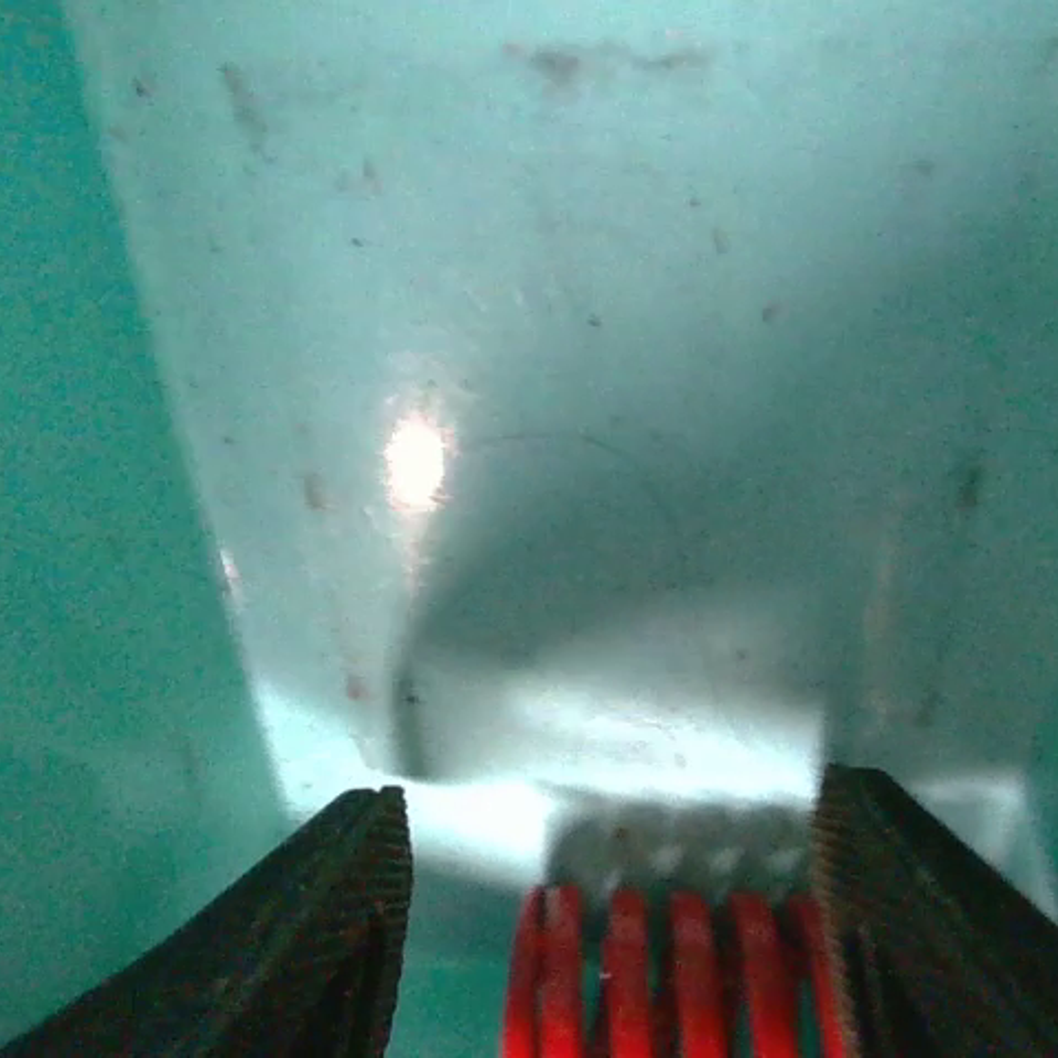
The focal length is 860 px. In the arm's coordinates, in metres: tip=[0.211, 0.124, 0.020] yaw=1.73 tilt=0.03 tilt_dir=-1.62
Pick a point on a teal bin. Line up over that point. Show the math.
Teal bin: at (547, 417)
Where the gripper would land: (599, 778)
Offset right in the image ~ -0.005 m
Offset up in the image ~ 0.044 m
Image right, in the arm's axes = (cos(yaw), sin(yaw)) = (cos(1.73), sin(1.73)) = (-0.159, 0.987)
Image up, in the arm's axes = (-sin(yaw), cos(yaw)) = (-0.987, -0.159)
Move = offset right * image right + offset up * image up = -0.005 * (-0.159, 0.987) + 0.044 * (-0.987, -0.159) = (-0.043, -0.012) m
Target = tip + move = (0.211, 0.124) + (-0.043, -0.012) = (0.168, 0.112) m
Length of the move = sqrt((-0.043)**2 + (-0.012)**2) = 0.045 m
Lined up already (within 0.02 m)? 0.045 >= 0.02, so no
